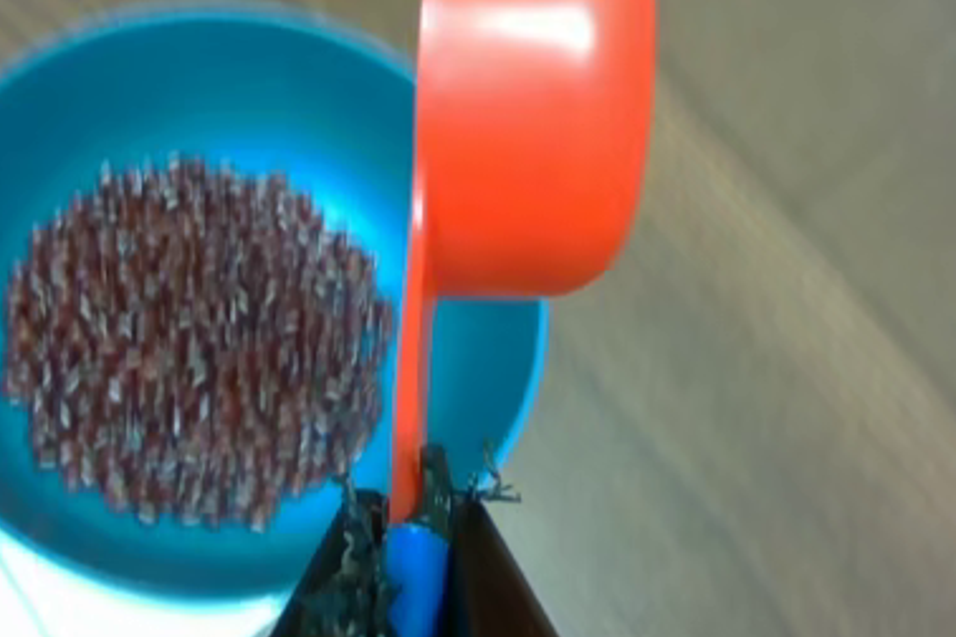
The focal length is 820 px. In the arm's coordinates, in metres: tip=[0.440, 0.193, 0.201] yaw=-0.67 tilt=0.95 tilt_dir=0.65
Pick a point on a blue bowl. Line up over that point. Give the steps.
Blue bowl: pixel (236, 84)
Spot straight below the gripper: (281, 596)
Gap right in the picture ≈ -0.026 m
Gap up in the picture ≈ 0.153 m
Picture right, in the arm's axes = (cos(yaw), sin(yaw)) = (cos(-0.67), sin(-0.67)) = (0.784, -0.621)
Picture up, in the arm's axes = (-sin(yaw), cos(yaw)) = (0.621, 0.784)
Move = gap right × picture right + gap up × picture up = -0.026 × (0.784, -0.621) + 0.153 × (0.621, 0.784) = (0.075, 0.136) m
Goal = tip + move = (0.440, 0.193) + (0.075, 0.136) = (0.515, 0.329) m
Distance to move = √(0.075² + 0.136²) = 0.155 m
Lined up before moving (within 0.02 m)? 0.155 ≥ 0.02, so no
